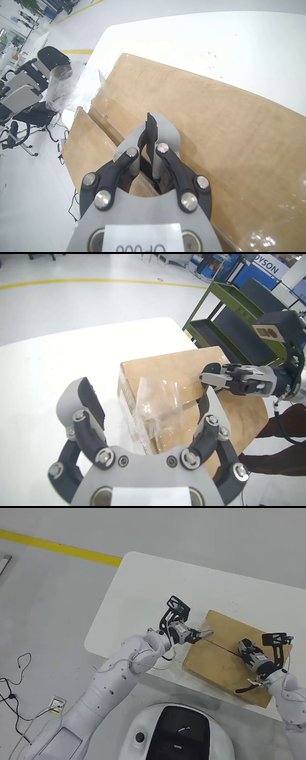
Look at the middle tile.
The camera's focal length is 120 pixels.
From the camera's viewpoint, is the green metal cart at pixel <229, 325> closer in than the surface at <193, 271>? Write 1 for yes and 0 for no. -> 1
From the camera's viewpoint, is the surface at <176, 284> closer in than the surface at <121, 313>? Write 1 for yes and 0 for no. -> 0
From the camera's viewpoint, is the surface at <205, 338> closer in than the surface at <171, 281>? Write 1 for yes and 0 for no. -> 1
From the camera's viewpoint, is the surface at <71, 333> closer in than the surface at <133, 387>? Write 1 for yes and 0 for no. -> 0
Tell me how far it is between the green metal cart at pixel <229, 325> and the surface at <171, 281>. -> ~7.8 feet
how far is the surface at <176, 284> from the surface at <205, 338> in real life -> ~8.3 feet
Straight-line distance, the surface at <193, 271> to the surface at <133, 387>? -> ~17.5 feet
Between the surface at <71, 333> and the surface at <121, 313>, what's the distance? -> ~4.5 feet
